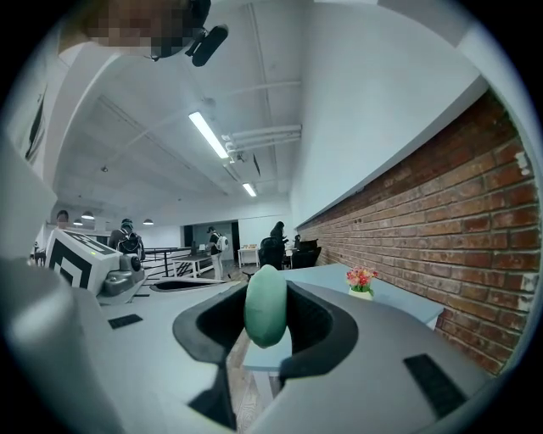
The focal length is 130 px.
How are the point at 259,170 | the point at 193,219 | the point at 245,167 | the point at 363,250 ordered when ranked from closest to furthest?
the point at 363,250, the point at 245,167, the point at 259,170, the point at 193,219

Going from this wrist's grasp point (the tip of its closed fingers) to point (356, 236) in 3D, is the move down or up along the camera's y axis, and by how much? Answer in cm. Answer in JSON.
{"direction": "down", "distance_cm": 11.7}

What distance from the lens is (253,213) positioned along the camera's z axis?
210.68 inches

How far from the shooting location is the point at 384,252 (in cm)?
65.8

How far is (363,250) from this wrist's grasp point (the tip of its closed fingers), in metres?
1.15

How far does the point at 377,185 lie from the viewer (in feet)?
2.24

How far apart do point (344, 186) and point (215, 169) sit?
3.75 meters

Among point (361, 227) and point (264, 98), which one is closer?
point (361, 227)

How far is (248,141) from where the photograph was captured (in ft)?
6.55

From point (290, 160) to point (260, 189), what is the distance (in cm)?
214.7

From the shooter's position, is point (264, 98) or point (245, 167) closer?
point (264, 98)

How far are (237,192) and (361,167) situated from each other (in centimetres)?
521.8

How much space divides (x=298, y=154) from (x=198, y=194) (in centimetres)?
468.2

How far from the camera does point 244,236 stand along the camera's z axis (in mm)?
5271

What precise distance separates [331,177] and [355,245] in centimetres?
67.4

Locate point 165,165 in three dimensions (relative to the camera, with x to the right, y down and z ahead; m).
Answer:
(-2.946, -1.483, 2.897)

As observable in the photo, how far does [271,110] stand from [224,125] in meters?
0.91

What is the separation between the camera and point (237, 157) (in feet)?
8.11

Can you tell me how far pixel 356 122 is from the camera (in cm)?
57.2

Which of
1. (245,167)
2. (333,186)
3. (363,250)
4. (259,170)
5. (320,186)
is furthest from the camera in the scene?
(259,170)

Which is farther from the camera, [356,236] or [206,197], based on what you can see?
[206,197]

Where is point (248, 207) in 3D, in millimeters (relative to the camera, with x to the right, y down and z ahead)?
(-924, -453, 5378)

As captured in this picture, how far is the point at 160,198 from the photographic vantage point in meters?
4.73

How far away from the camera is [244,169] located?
116.32 inches

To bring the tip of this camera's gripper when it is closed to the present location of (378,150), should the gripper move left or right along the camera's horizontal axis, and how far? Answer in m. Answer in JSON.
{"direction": "right", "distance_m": 0.542}

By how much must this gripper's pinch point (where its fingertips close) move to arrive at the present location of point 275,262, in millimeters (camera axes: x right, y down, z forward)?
(89, 620, 1769)

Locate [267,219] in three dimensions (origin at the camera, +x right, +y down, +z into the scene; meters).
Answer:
(-0.094, 0.088, 5.352)
